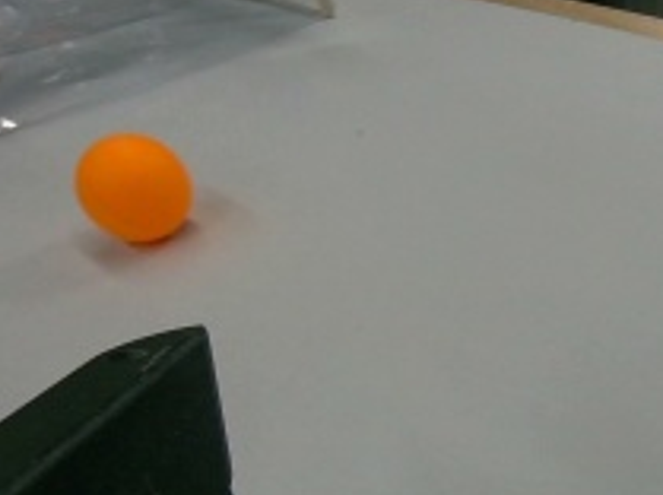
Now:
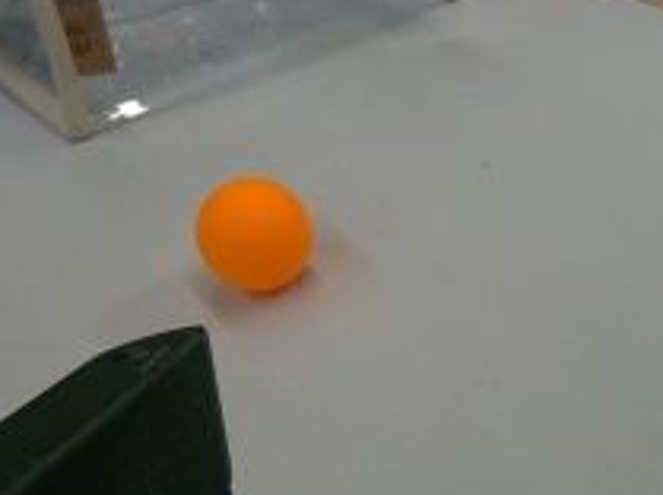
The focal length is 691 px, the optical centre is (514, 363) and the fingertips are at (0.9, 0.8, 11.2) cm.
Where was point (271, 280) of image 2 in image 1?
[152, 229]
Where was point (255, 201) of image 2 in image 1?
[131, 153]
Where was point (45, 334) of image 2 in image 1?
out of view
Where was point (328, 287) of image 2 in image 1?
[212, 238]
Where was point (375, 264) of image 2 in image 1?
[261, 220]
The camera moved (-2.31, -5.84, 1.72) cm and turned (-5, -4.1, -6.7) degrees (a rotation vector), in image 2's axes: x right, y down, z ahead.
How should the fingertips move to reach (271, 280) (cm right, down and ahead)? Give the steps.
Same point in image 1: (152, 229)
Lens distortion: small
Without the rotation = (152, 229) rotated by (5, 4.1, 6.7) degrees = (226, 132)
Shift in y = 132 - 280 = -148 px
Pixels from centre = 132 - 363 = -231 px
Depth = (focal length * move down - pixels from centre * move ahead) / shift = (691 * (-5.84) - (-231) * 1.72) / (-148) = (-4035.44 - (-397.32)) / (-148) = -3638.12 / (-148) = 24.6 cm
Right of the camera = (x - centre x) * depth / focal length = (271 - 514) * 24.6 / 691 = -8.7 cm
Down from the camera = (y - centre y) * depth / focal length = (280 - 363) * 24.6 / 691 = -3.0 cm
Offset = (right, down, depth) - fingertips = (-8.7, -3.0, 24.6) - (0.9, 0.8, 11.2) = (-9.6, -3.8, 13.4) cm
Is that point where the fingertips would close? no
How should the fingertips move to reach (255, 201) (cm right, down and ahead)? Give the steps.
Same point in image 1: (131, 153)
Lens distortion: small
Without the rotation = (131, 153) rotated by (5, 4.1, 6.7) degrees = (212, 53)
Shift in y = 53 - 201 = -148 px
Pixels from centre = 53 - 363 = -310 px
Depth = (focal length * move down - pixels from centre * move ahead) / shift = (691 * (-5.84) - (-310) * 1.72) / (-148) = (-4035.44 - (-533.2)) / (-148) = -3502.24 / (-148) = 23.7 cm
Right of the camera = (x - centre x) * depth / focal length = (255 - 514) * 23.7 / 691 = -8.9 cm
Down from the camera = (y - centre y) * depth / focal length = (201 - 363) * 23.7 / 691 = -5.6 cm
Offset = (right, down, depth) - fingertips = (-8.9, -5.6, 23.7) - (0.9, 0.8, 11.2) = (-9.8, -6.4, 12.5) cm
Is that point where the fingertips would close? no
